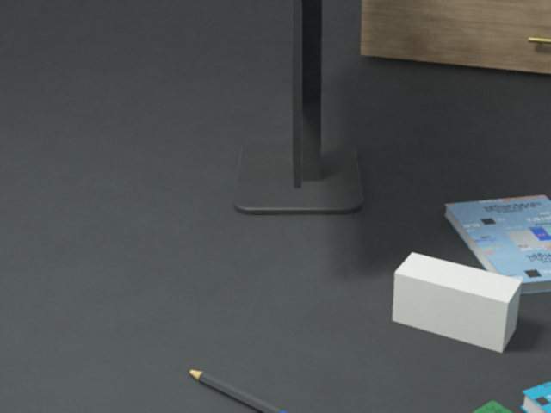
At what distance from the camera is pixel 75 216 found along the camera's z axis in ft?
3.582

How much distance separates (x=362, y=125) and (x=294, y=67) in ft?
1.871

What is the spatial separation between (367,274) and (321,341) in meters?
0.137

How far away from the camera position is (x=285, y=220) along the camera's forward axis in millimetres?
1071

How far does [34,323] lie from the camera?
874mm

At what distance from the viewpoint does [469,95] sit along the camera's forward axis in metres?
1.483

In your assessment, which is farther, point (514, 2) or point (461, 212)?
point (514, 2)

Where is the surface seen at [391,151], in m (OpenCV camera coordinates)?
(0.172, -0.083, 1.268)

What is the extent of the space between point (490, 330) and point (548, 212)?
28.8 cm

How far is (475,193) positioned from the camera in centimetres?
113.4

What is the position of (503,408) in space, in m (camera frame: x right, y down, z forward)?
(0.189, 0.168, 0.707)

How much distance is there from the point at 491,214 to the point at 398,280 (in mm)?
253

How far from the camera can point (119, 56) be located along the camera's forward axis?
1.737 metres

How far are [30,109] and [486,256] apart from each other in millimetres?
857

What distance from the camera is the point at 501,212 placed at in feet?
3.445

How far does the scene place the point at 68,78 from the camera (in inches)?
63.34

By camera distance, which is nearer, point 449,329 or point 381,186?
point 449,329

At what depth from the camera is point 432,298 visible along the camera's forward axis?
83.3 cm

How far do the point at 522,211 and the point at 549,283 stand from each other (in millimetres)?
161

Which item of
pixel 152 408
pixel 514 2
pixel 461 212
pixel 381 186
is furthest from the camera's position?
pixel 514 2

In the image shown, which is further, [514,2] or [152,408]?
[514,2]

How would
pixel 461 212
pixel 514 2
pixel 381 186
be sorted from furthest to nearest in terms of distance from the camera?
pixel 514 2, pixel 381 186, pixel 461 212

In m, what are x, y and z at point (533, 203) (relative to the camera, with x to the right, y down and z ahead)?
(0.324, -0.004, 1.070)
